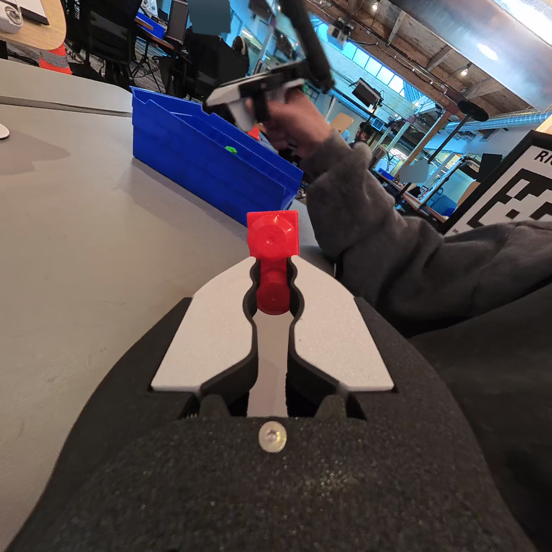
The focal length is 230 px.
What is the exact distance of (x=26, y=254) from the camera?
0.200 meters

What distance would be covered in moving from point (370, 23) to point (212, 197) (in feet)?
23.673

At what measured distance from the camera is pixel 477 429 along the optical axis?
258 mm

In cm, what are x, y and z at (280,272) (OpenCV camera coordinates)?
(0.2, -0.2, 13.4)

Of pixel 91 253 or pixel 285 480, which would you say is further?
pixel 91 253

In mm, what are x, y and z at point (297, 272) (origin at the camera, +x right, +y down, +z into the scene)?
(10, -2, 110)

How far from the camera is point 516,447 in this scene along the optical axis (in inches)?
9.00

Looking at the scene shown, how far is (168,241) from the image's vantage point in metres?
0.302

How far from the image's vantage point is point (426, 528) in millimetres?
38

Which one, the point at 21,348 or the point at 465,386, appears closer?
the point at 21,348

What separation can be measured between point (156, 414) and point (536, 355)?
0.377 m

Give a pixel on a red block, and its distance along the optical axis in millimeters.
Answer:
[272,239], 125 millimeters

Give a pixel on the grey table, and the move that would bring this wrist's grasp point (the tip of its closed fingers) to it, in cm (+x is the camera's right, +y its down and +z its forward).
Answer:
(74, 239), offset (-20.3, -2.8, 9.2)

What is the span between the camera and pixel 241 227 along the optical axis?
1.387 feet

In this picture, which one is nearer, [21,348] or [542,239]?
[21,348]

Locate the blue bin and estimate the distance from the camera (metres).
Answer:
(209, 167), 0.384 metres

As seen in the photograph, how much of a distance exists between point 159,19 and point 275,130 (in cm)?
433.8

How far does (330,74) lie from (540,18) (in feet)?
12.686

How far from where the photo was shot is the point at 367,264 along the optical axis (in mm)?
405

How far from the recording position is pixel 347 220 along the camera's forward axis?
390 mm
